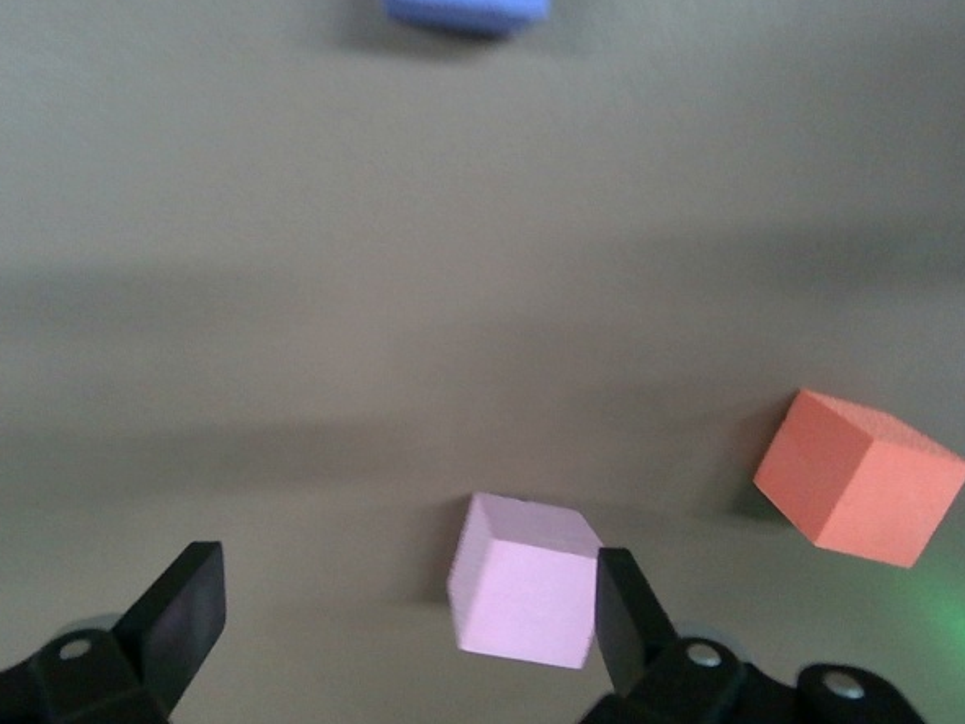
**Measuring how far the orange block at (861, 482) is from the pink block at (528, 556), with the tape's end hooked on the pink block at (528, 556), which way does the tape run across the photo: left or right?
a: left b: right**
b

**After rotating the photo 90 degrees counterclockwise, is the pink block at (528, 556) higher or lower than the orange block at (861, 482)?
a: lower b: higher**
a

